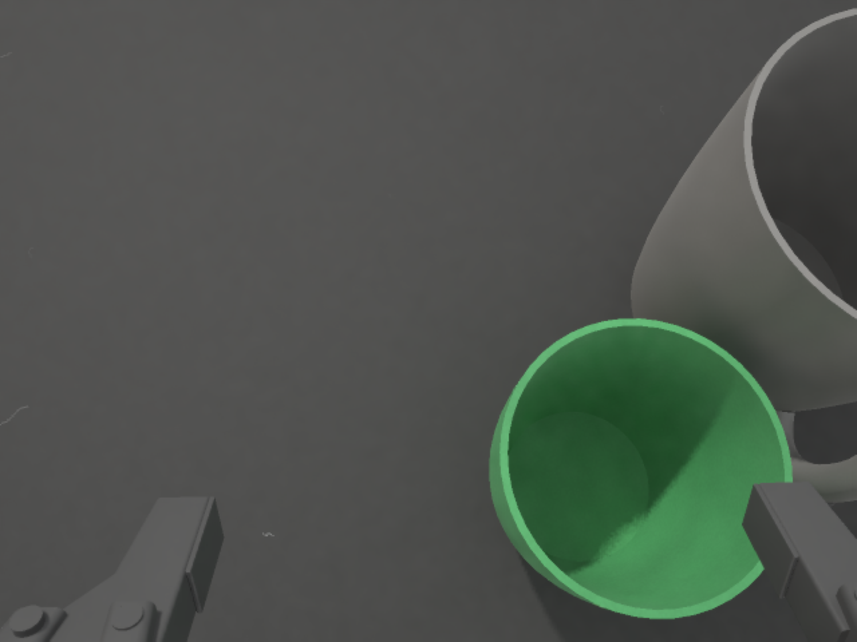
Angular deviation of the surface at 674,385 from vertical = 6 degrees
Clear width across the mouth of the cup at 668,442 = 6.7 cm
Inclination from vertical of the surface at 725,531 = 5 degrees
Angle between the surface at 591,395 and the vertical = 14 degrees
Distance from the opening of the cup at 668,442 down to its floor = 6.8 cm
